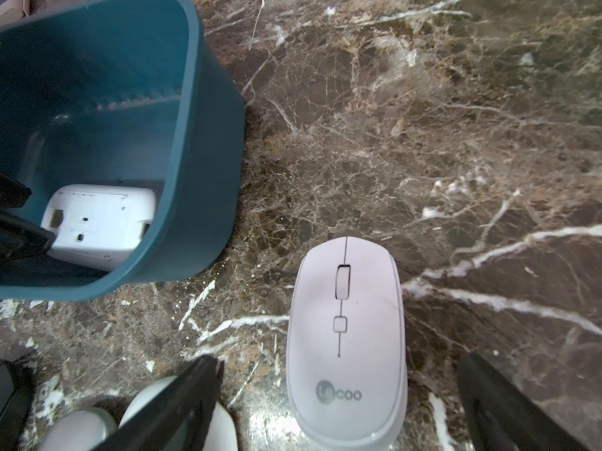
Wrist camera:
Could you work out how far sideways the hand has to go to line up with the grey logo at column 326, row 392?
Left by 4 mm.
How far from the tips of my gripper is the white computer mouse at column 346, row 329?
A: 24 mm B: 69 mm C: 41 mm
A
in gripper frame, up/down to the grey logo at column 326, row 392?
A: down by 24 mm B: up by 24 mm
A
